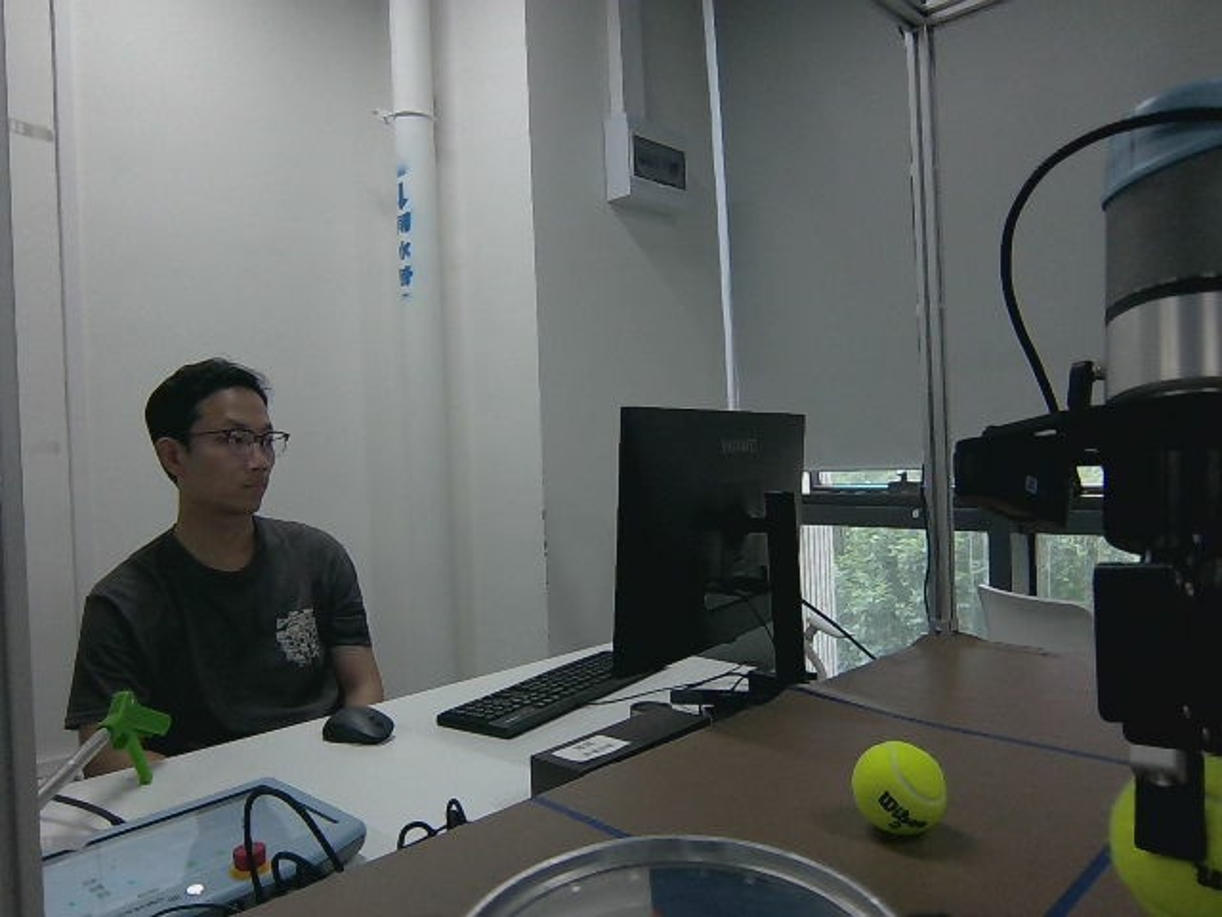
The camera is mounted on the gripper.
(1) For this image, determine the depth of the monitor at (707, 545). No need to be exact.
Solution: 46 inches or so.
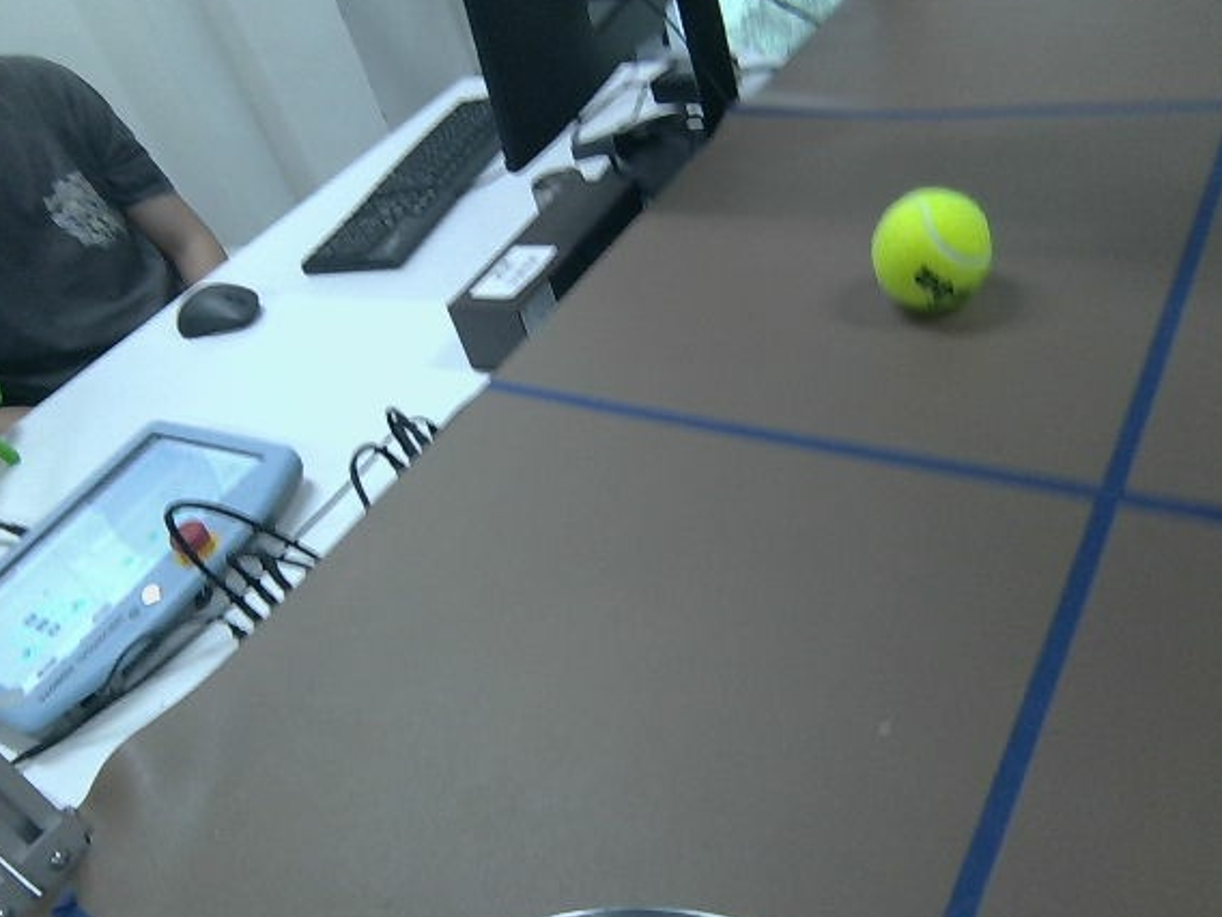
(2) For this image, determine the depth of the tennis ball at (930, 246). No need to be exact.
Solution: 23 inches or so.
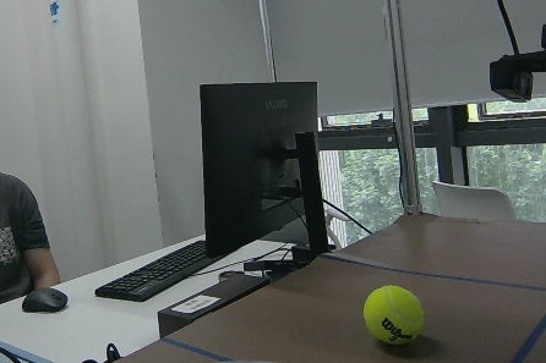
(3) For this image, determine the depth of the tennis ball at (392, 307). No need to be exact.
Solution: 26 inches or so.
